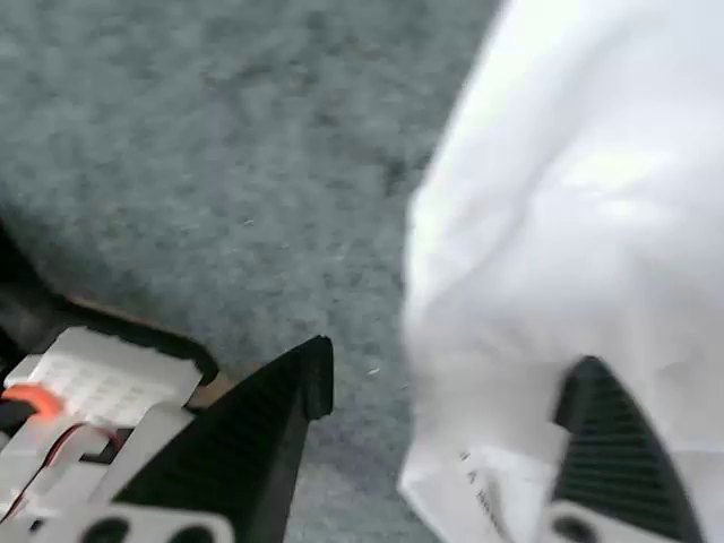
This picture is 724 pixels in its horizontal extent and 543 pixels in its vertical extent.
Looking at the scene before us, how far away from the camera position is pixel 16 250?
18.8 centimetres

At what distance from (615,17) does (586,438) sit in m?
0.085

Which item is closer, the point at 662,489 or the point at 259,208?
the point at 662,489

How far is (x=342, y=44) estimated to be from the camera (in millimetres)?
121

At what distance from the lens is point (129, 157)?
15.3 cm

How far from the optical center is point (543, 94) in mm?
118

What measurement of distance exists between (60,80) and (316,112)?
0.244 ft

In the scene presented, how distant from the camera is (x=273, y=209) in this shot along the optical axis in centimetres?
15.4

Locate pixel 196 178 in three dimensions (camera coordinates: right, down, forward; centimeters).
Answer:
(-5.3, -2.8, 15.3)

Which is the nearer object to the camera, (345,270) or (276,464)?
(276,464)

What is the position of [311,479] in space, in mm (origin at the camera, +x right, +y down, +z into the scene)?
(-29, 99, 244)

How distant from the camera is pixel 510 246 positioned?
143 millimetres

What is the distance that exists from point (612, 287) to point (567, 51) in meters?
0.065

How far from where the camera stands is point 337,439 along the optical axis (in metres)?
0.220

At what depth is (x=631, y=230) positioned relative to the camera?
0.437 ft

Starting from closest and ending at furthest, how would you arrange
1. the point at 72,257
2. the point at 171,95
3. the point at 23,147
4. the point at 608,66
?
the point at 608,66 → the point at 171,95 → the point at 23,147 → the point at 72,257

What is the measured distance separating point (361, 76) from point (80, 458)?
0.604 ft

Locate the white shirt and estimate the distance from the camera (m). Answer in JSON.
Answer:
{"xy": [566, 192], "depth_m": 0.131}
